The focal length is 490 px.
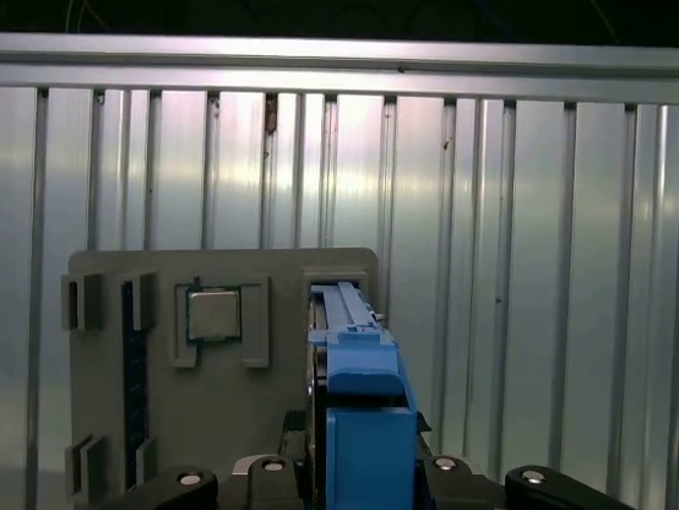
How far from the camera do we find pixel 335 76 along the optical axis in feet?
1.067

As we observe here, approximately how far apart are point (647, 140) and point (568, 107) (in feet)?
0.186

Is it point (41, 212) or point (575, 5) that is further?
point (575, 5)

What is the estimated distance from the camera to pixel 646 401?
1.097 feet

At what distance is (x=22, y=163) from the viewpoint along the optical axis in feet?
1.067

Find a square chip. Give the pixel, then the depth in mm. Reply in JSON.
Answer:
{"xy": [215, 312], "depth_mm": 311}

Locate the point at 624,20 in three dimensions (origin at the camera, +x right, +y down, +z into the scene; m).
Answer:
(0.679, -0.560, 1.165)

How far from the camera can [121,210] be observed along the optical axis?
12.88 inches

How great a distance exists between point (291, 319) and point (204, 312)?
0.056 m

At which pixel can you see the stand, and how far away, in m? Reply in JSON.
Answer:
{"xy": [101, 361], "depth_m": 0.320}

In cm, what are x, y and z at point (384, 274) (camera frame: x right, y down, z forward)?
(3.0, 1.3, 33.0)

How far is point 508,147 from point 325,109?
126 millimetres

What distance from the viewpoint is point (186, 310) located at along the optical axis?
31.1cm

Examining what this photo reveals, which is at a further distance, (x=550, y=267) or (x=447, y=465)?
(x=550, y=267)

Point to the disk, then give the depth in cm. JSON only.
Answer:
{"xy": [359, 424], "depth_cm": 11.6}

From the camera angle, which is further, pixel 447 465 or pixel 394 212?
pixel 394 212

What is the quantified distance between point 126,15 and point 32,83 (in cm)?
99.7

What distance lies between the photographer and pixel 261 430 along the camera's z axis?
0.323 m

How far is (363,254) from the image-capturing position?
321 mm

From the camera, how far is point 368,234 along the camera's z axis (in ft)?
1.080
